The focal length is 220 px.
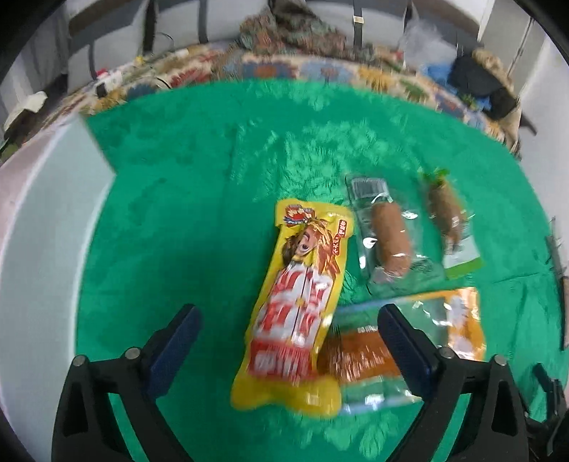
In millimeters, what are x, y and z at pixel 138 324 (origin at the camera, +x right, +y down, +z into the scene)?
(-112, 69, 132)

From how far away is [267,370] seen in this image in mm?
99

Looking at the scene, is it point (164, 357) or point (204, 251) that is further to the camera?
point (204, 251)

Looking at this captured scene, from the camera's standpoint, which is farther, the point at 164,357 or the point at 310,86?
the point at 310,86

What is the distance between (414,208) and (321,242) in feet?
0.403

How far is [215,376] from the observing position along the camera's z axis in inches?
4.77

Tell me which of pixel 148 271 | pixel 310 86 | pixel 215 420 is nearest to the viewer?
pixel 215 420

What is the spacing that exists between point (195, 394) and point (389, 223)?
19.2 centimetres

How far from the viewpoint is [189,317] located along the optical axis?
9.4 cm

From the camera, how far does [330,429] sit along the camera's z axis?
105mm

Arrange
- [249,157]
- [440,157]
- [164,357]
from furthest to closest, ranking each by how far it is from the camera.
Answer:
[440,157] → [249,157] → [164,357]

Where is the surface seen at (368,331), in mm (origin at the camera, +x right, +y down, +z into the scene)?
(58, 69, 133)

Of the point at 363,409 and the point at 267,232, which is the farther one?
the point at 267,232

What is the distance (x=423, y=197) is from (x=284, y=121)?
18.2 centimetres

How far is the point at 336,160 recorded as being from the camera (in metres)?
0.218

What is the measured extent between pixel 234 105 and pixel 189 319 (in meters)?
0.271

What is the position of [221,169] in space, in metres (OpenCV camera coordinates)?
(-0.060, -0.060, 0.203)

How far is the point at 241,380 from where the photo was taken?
0.103 m

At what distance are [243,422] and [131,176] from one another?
253mm

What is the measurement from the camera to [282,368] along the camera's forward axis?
0.097 meters

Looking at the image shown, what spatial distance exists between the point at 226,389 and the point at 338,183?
0.640ft

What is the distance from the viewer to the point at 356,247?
0.172m

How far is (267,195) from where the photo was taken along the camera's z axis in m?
0.190
